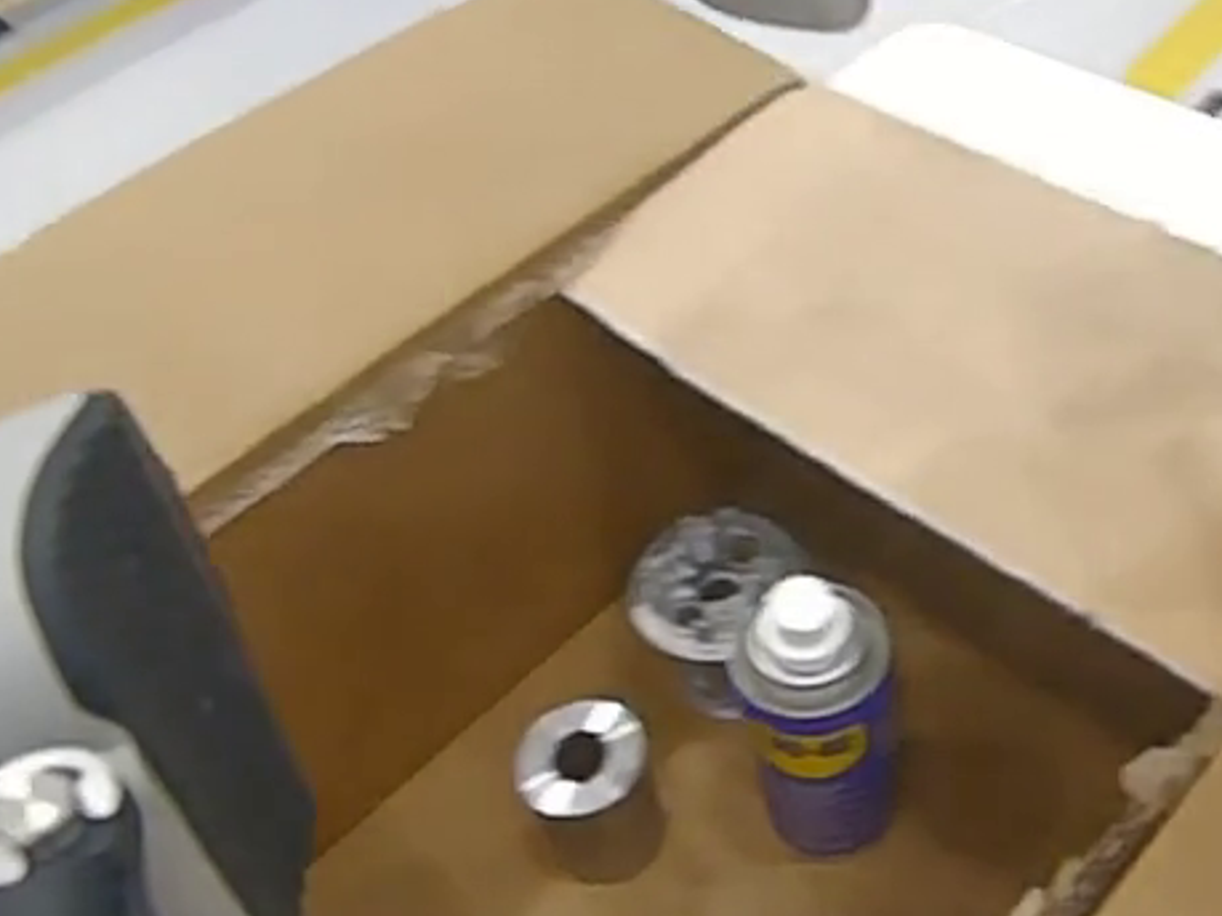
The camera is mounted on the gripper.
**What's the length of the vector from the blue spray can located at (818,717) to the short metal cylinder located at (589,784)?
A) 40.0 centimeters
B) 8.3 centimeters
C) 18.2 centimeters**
B

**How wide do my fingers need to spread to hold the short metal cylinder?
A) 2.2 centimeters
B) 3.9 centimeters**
B

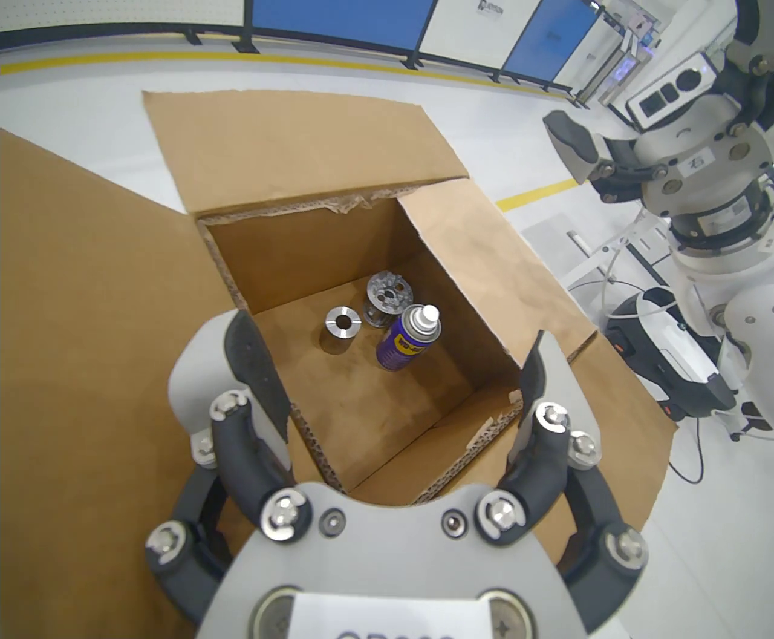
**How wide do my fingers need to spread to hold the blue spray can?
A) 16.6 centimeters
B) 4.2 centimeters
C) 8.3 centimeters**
B

